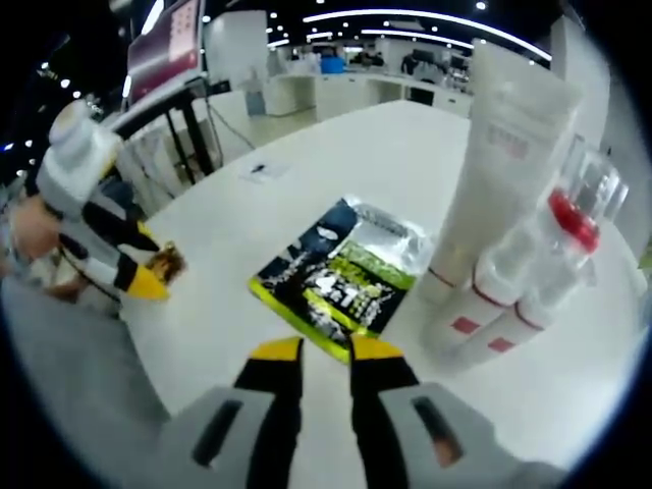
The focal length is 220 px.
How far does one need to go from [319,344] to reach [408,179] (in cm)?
25.3

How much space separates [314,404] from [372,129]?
510 mm

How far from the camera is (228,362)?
0.443ft

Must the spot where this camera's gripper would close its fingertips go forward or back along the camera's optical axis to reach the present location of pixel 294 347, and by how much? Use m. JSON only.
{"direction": "back", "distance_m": 0.032}

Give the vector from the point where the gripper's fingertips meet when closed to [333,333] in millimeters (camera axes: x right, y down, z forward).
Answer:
(-6, 12, 22)

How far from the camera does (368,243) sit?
0.663 ft

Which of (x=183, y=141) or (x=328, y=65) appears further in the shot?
(x=328, y=65)

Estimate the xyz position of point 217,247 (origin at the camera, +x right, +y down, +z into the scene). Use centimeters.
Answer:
(-12.2, 0.4, 21.6)

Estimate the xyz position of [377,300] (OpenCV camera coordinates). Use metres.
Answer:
(0.041, 0.046, 0.166)

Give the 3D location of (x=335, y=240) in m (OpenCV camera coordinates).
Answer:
(0.008, -0.002, 0.207)

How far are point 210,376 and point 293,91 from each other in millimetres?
3732

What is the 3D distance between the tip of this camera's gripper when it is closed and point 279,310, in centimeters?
6.2

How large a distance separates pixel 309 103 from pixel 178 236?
3.771m

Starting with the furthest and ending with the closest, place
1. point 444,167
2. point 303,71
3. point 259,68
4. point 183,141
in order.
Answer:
point 259,68, point 303,71, point 183,141, point 444,167

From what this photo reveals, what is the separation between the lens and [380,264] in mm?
186

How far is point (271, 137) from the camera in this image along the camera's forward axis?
7.775ft

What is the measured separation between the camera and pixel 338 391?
0.399 ft

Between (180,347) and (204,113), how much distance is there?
1939 mm

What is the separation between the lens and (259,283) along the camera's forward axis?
18.1cm

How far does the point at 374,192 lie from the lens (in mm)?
268

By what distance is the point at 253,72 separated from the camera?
2880 mm

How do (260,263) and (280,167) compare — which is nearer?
(260,263)

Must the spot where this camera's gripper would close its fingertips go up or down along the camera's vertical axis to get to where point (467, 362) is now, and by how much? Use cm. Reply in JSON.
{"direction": "down", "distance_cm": 3.9}

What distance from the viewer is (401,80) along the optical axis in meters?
1.822

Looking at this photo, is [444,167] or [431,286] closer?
[431,286]

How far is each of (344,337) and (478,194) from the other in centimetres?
13.0

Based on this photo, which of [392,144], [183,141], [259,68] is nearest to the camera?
[392,144]
